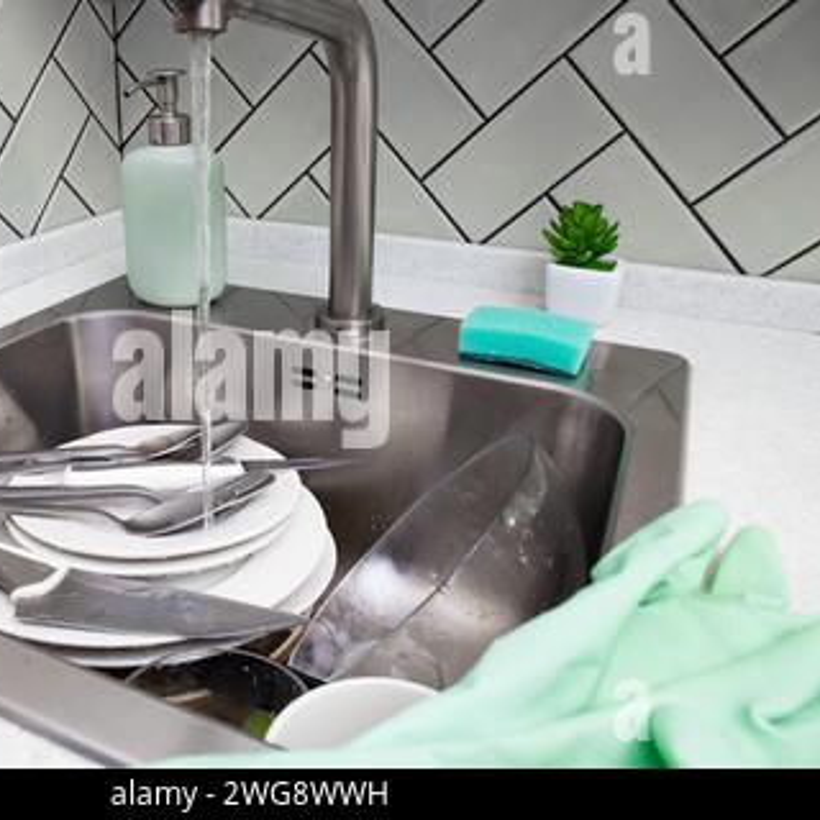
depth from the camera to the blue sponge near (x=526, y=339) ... 78.4 centimetres
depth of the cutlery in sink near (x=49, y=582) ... 63.2 centimetres
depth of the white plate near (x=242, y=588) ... 67.3 centimetres
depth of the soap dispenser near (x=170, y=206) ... 89.4 centimetres
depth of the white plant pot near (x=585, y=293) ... 84.9 centimetres
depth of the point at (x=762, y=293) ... 85.6 centimetres
